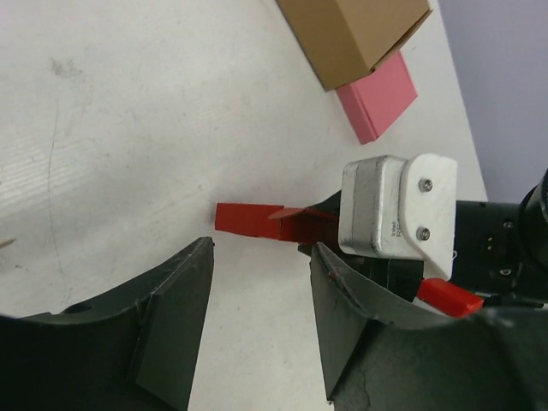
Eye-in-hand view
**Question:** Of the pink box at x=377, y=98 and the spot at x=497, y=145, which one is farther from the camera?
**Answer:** spot at x=497, y=145

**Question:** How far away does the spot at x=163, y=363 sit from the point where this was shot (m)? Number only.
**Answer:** 0.087

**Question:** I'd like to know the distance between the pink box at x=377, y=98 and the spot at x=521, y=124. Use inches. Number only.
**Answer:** 16.4

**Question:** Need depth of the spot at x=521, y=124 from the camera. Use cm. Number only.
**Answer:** 64.8

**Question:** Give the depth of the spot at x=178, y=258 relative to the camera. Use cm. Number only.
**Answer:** 11.8

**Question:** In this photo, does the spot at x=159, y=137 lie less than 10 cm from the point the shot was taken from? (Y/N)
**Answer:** N

